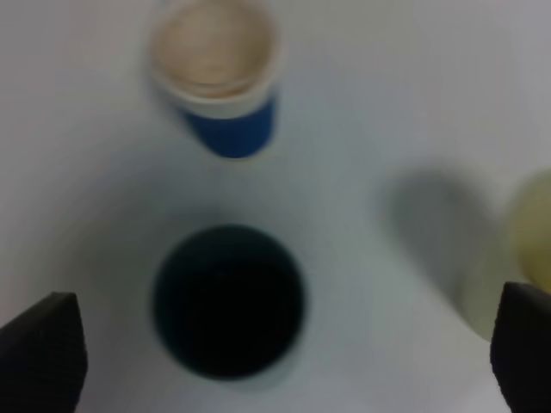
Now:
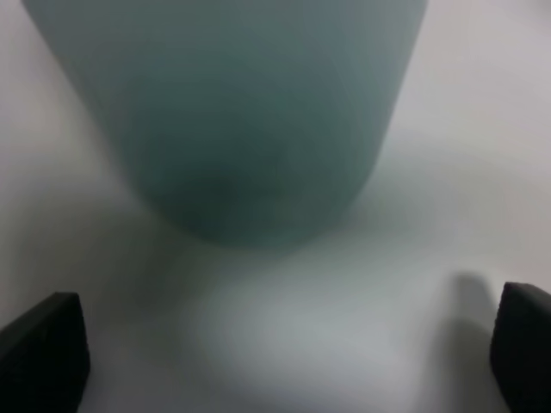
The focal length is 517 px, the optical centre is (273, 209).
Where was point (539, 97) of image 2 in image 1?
[380, 311]
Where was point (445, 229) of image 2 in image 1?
[331, 383]
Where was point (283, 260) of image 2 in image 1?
[263, 400]
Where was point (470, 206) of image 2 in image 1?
[342, 372]
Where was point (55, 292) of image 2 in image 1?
on the gripper
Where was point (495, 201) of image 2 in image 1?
[353, 369]
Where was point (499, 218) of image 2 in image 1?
[354, 378]
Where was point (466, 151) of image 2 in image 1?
[343, 342]
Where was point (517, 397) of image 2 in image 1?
on the gripper
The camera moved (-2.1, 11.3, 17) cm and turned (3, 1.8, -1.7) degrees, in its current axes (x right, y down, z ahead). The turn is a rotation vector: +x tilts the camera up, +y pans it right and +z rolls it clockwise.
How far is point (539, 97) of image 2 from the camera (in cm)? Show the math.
Match in image 1: (380, 311)
Lens distortion: small
With the camera's turn undone = (380, 311) rotated by (-3, -1.8, 1.7) degrees = (361, 342)
Disparity in y = 342 - 97 = 245 px
Pixels from centre = 342 - 209 = 133 px
Depth = (focal length * move down - pixels from centre * move ahead) / disparity = (517 * 11.3 - 133 * 17) / 245 = (5842.1 - 2261) / 245 = 3581.1 / 245 = 14.6 cm
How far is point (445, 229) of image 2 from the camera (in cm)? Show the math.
Match in image 1: (331, 383)
Lens distortion: small
With the camera's turn undone = (331, 383) rotated by (-3, -1.8, 1.7) degrees = (310, 415)
Disparity in y = 415 - 229 = 186 px
Pixels from centre = 415 - 209 = 206 px
Depth = (focal length * move down - pixels from centre * move ahead) / disparity = (517 * 11.3 - 206 * 17) / 186 = (5842.1 - 3502) / 186 = 2340.1 / 186 = 12.6 cm
